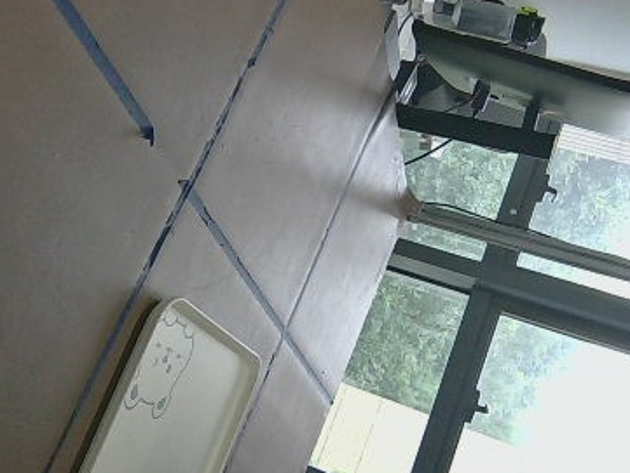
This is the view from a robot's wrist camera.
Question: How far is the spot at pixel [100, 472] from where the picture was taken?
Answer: I'd say 68.2 cm.

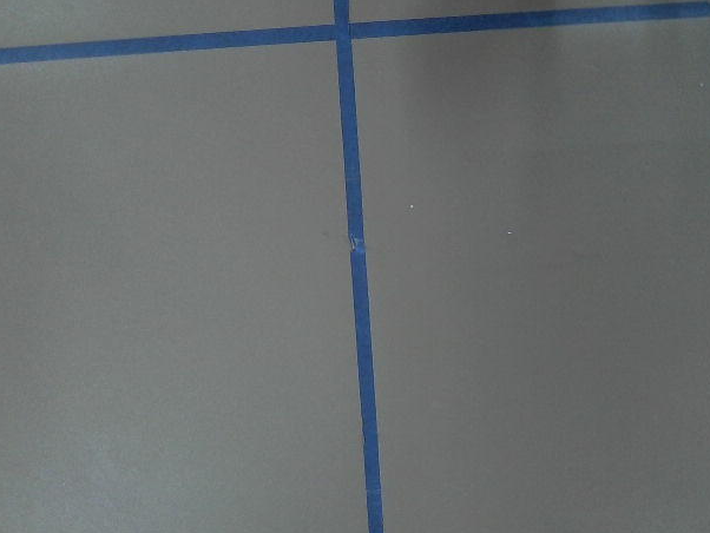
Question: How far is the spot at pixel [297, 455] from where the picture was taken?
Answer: I'd say 36.5 cm.

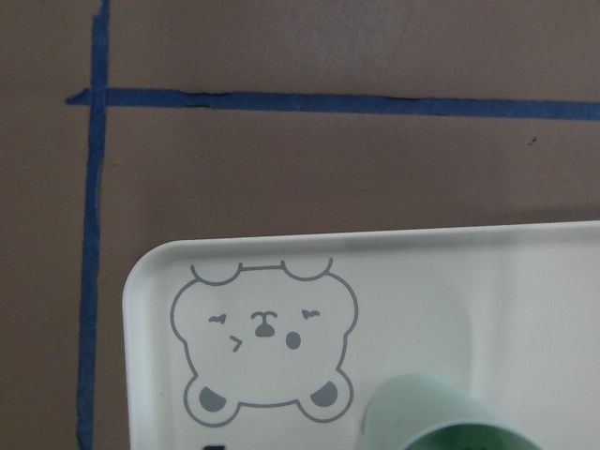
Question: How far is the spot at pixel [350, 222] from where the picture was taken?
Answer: I'd say 24.0 cm.

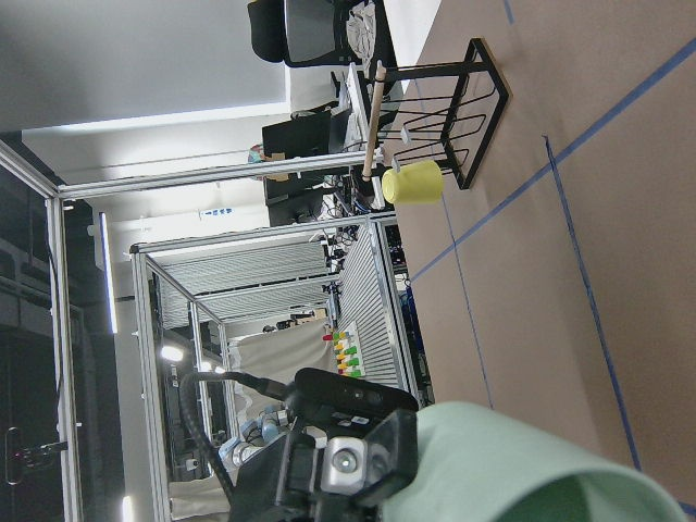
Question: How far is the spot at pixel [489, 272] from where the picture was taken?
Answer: I'd say 88.1 cm.

